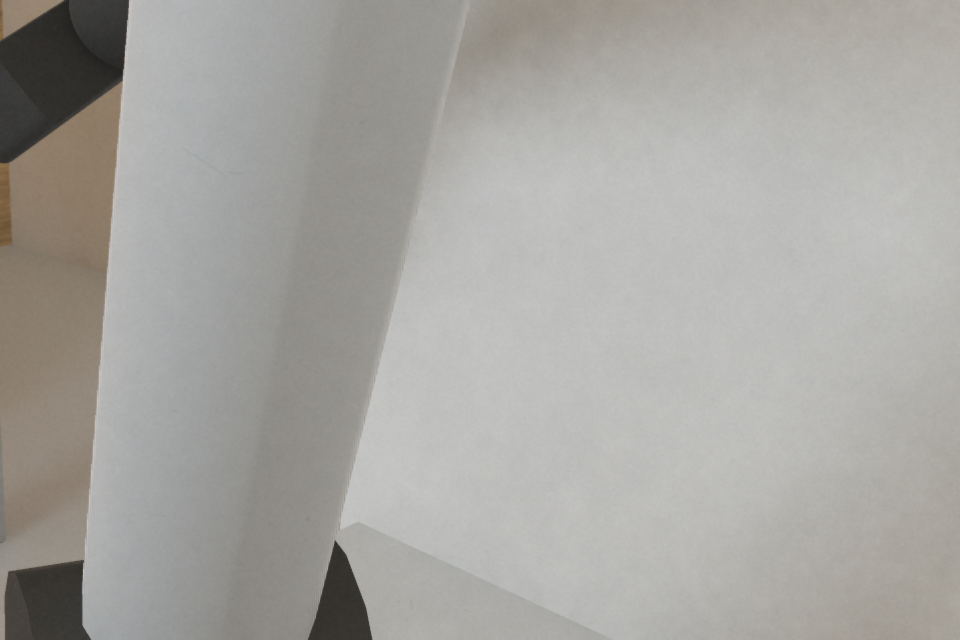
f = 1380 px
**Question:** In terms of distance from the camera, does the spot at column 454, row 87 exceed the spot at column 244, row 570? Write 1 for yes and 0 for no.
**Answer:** 1

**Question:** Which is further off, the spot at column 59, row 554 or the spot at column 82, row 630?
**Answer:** the spot at column 59, row 554

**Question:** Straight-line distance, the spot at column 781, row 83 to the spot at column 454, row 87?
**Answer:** 15.3 cm

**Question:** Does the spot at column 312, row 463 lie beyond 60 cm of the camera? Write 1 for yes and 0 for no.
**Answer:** 0

